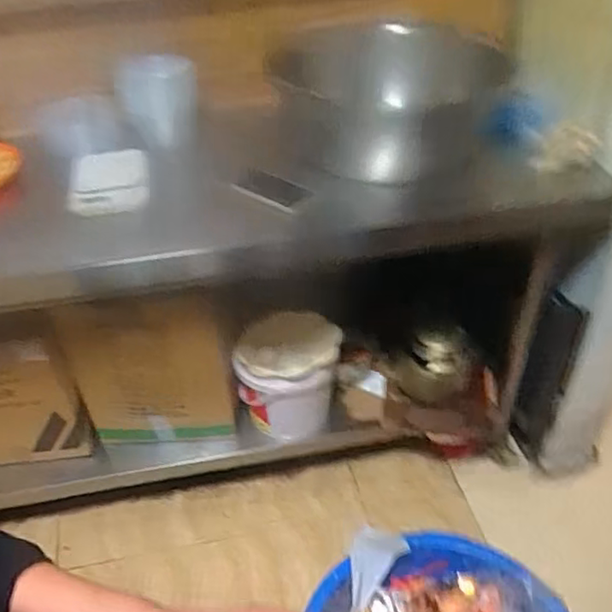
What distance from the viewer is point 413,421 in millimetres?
1587

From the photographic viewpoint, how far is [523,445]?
173.8cm

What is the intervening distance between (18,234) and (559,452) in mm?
1469

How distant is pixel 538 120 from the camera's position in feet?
4.448

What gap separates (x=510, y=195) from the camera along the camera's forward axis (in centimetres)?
137.5

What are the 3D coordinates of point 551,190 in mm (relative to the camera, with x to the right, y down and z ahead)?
(496, -213, 1339)

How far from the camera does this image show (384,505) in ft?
5.468

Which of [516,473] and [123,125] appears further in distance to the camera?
[516,473]

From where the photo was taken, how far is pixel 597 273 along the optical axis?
143.4cm

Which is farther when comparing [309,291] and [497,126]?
[309,291]

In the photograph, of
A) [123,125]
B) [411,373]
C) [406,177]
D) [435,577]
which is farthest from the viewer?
[411,373]

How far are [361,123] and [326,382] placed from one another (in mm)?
596

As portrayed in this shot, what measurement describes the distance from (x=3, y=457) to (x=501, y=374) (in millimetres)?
1325

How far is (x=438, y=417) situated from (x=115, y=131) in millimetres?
1019

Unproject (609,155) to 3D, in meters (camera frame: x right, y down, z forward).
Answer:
(0.578, -0.267, 1.281)

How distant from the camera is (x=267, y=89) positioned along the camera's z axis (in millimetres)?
1602

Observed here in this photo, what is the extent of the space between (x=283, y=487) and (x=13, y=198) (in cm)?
94.8

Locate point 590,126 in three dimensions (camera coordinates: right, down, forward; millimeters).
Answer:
(545, -322, 1297)

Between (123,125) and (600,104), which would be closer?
(600,104)

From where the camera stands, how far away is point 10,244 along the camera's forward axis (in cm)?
133.6

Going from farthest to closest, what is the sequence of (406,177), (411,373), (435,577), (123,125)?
(411,373)
(123,125)
(406,177)
(435,577)

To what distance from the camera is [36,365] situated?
1347 mm

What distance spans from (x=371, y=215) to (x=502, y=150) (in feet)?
0.940
